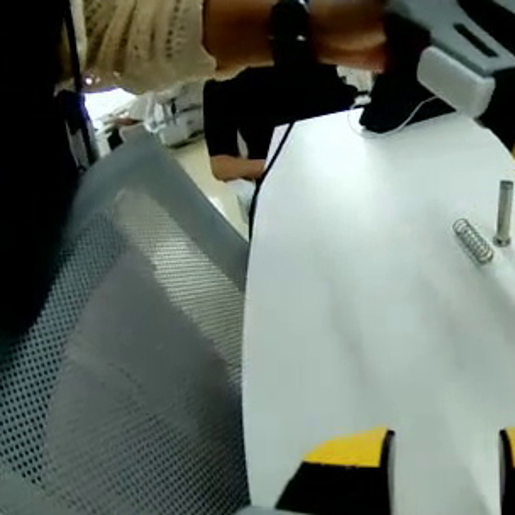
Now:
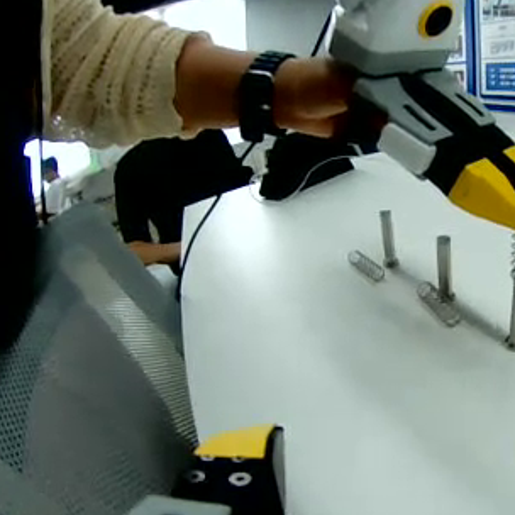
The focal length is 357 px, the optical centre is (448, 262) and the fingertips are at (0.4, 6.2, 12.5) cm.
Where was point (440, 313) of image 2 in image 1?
out of view
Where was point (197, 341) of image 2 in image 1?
[262, 295]
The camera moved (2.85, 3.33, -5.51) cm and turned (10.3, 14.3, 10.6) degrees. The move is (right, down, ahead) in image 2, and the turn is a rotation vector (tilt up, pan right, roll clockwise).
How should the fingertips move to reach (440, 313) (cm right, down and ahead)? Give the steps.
Match in image 1: out of view, so can't triangulate
Estimated depth ≈ 28.1 cm
Right of the camera = (x - centre x) × depth / focal length = (440 - 448) × 28.1 / 357 = -0.6 cm
Down from the camera = (y - centre y) × depth / focal length = (313 - 262) × 28.1 / 357 = 4.0 cm
From the fingertips = (right, down, depth) - fingertips = (-0.6, 4.0, 28.1) - (0.4, 6.2, 12.5) = (-1.0, -2.2, 15.6) cm
Would the fingertips close on that exact spot? no
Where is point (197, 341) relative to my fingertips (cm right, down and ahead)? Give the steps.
Match in image 1: (262, 295)
Lens distortion: too large to triangulate
Estimated depth ≈ 25.2 cm
Right of the camera ≈ -22.0 cm
Down from the camera ≈ 6.9 cm
From the fingertips = (right, down, depth) - fingertips = (-22.0, 6.9, 25.2) - (0.4, 6.2, 12.5) = (-22.4, 0.7, 12.7) cm
Would the fingertips close on that exact spot? no
